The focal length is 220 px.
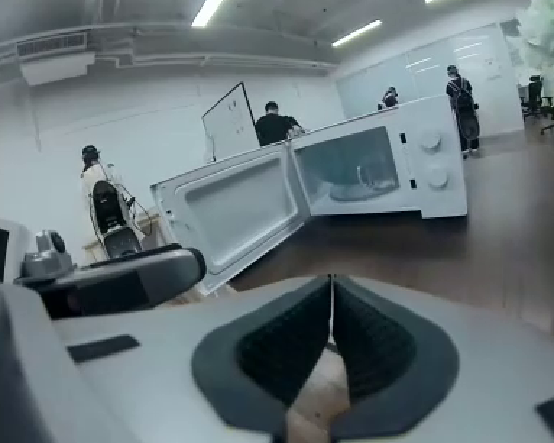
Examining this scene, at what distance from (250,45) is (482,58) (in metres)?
4.86

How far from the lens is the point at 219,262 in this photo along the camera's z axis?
495mm

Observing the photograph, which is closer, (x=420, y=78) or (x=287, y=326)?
(x=287, y=326)

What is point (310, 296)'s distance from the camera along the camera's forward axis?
0.10m

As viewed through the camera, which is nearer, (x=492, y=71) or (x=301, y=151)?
(x=301, y=151)

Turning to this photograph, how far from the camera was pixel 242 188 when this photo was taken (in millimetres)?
525

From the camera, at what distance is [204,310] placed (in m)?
0.09

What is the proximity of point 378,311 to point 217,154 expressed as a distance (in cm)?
308.2

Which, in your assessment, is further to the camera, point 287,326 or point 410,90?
point 410,90

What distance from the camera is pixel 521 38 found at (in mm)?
1531

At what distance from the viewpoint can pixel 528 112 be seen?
218.3cm

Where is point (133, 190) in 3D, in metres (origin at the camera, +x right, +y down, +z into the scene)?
(-2.102, -0.360, 3.075)

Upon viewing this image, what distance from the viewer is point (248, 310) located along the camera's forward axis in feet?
0.29

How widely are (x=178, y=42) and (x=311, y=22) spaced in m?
3.08

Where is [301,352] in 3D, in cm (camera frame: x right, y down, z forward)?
(0.9, 6.0, 9.8)

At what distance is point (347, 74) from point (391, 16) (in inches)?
74.00

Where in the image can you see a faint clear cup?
[365,180]

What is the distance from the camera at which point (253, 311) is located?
3.37 inches
